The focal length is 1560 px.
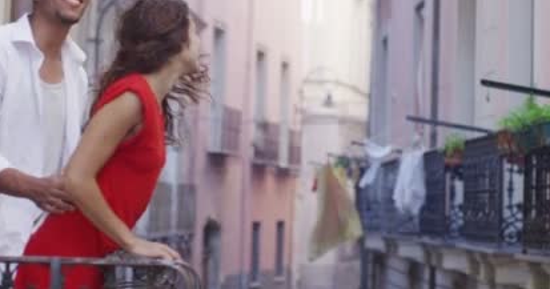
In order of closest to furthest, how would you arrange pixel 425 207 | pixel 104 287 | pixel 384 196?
pixel 104 287, pixel 425 207, pixel 384 196

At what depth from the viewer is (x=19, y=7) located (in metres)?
7.72

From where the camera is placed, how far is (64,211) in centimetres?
432

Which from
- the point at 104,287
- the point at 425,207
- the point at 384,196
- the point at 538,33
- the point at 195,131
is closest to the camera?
the point at 104,287

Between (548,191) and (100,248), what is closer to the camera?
(100,248)

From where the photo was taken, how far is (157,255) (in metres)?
4.14

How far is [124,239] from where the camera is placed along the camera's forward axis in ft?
13.7

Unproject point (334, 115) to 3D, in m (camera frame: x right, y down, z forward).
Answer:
(1.79, -0.88, 46.63)

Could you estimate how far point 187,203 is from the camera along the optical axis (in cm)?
2757

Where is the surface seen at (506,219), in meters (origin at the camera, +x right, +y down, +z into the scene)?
(2.01, 0.65, 13.53)

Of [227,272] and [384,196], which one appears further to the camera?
[227,272]

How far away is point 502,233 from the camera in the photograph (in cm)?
1342

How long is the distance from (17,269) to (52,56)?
84 cm

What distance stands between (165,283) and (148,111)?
0.49 m

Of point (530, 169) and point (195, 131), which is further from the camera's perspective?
point (195, 131)

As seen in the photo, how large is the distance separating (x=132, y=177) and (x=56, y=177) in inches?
8.4

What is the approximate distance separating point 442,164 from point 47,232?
12.1 meters

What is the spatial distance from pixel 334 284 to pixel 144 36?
41.3 metres

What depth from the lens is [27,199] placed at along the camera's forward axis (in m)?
4.55

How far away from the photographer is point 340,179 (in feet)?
94.3

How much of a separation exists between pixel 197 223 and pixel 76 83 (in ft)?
79.6

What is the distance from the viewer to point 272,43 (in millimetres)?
36665

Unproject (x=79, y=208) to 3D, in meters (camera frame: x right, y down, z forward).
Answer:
(-0.53, 0.17, 4.22)
